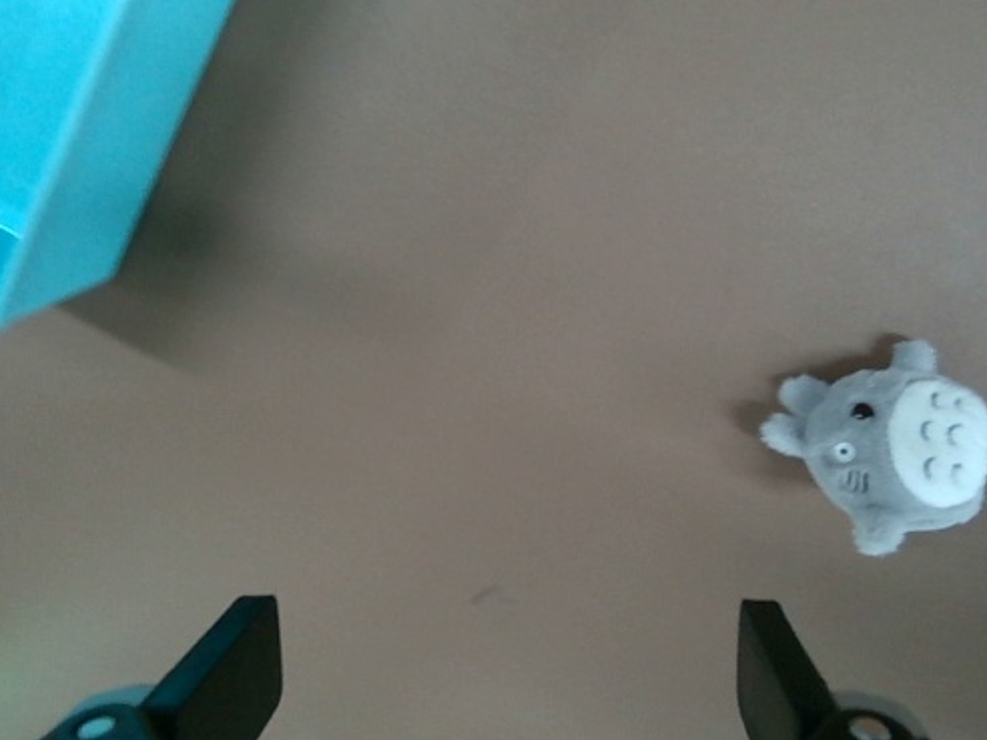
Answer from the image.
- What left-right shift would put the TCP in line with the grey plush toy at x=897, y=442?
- Right: 17.3 centimeters.
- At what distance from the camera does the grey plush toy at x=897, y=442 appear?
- About 37.1 centimeters.
